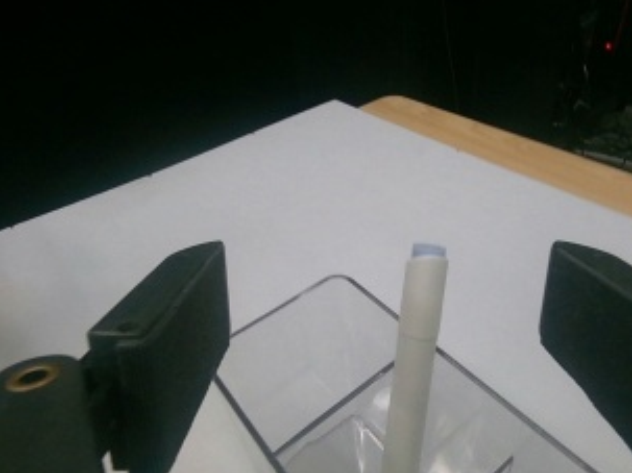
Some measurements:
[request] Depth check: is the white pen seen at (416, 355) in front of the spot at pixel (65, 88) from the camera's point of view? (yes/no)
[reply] yes
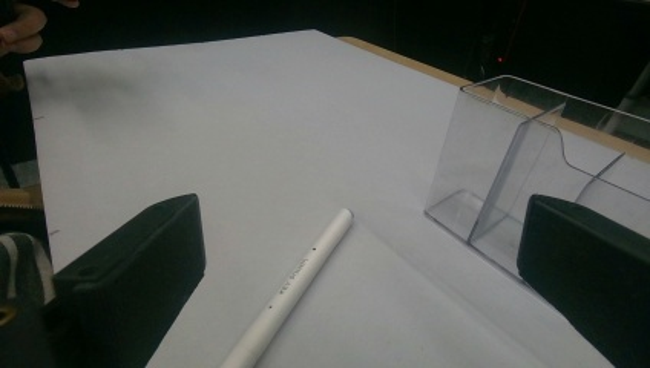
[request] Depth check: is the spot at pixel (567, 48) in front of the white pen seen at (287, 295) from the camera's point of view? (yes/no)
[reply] no
